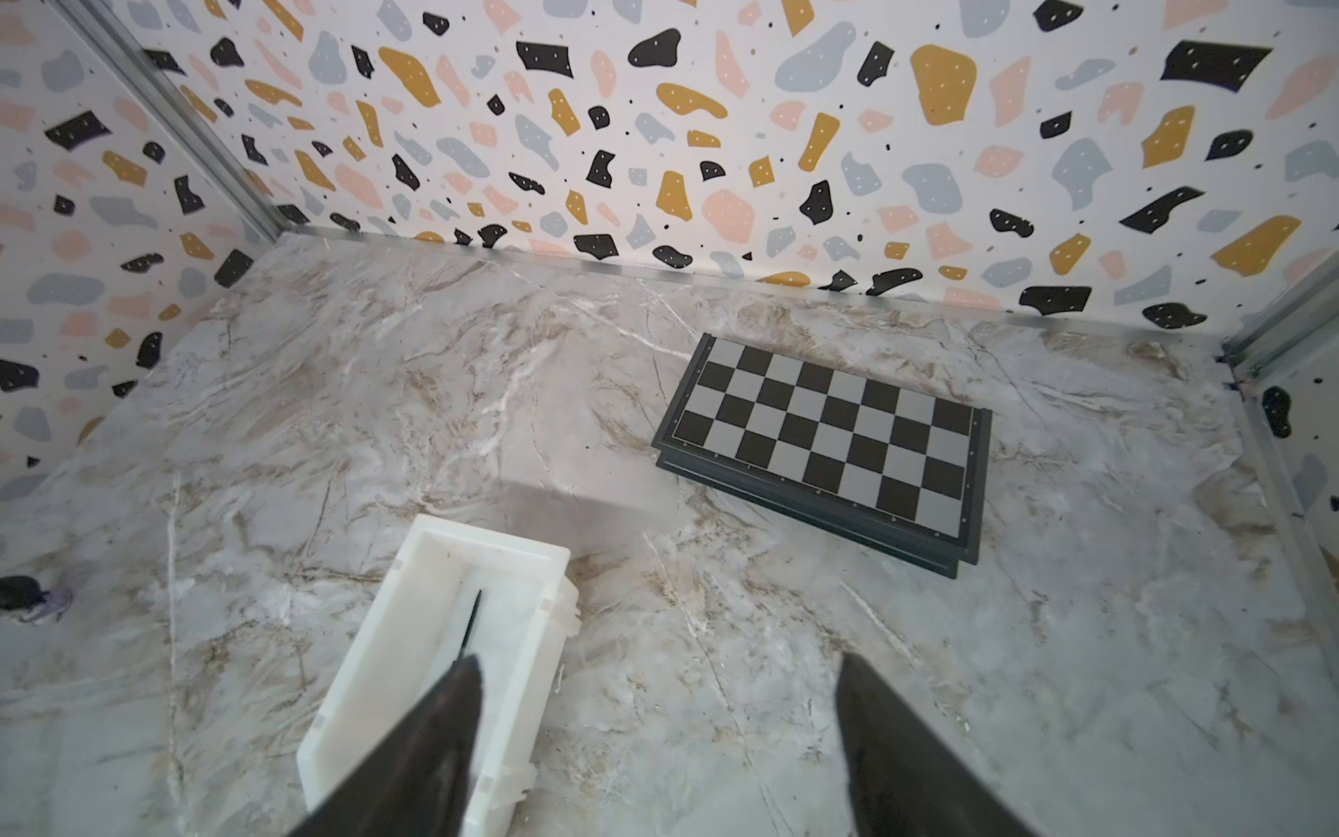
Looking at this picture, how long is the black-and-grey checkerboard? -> 0.242 metres.
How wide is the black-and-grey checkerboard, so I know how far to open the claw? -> 0.124 metres.
